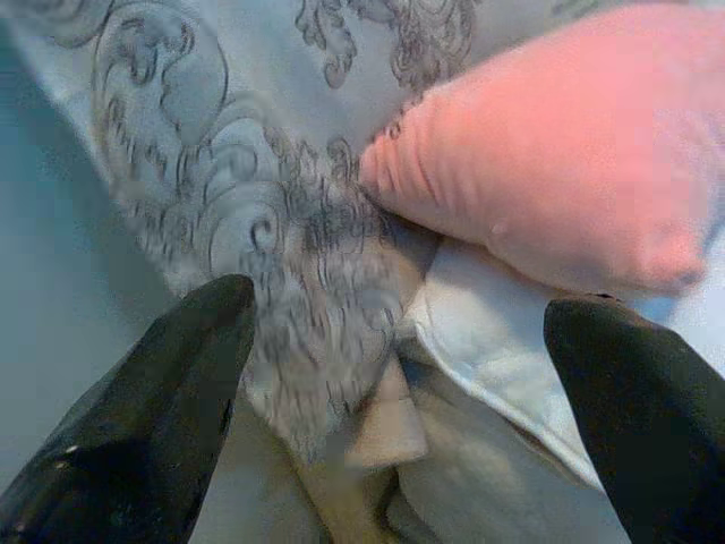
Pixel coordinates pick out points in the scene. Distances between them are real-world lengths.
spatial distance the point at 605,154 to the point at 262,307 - 0.237 m
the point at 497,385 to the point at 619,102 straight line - 0.211 m
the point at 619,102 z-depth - 0.306 m
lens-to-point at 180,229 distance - 0.288 m
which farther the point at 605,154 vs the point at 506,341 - the point at 506,341
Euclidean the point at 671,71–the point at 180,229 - 0.361 m
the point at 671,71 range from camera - 0.335 m
